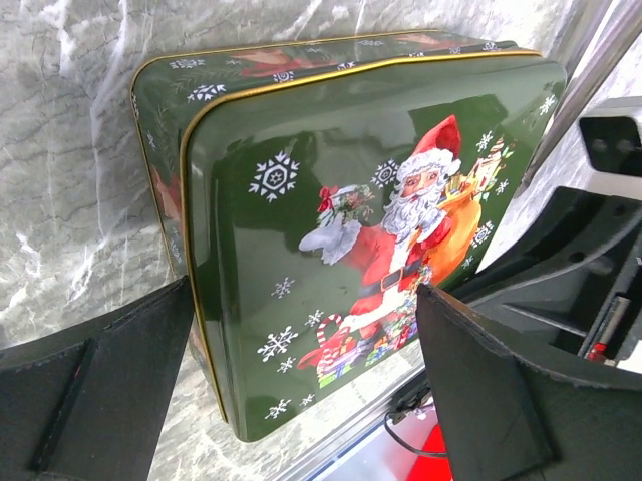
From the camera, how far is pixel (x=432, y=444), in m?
Roughly 0.686 m from the viewpoint.
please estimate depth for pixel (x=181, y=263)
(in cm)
Roughly 15.0 cm from the viewpoint.
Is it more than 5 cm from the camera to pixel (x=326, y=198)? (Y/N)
Y
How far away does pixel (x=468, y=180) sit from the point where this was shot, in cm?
The depth is 16.9 cm.
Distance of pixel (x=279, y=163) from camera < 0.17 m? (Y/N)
Y
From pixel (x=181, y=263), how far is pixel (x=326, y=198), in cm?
Roughly 6.6 cm in a straight line.
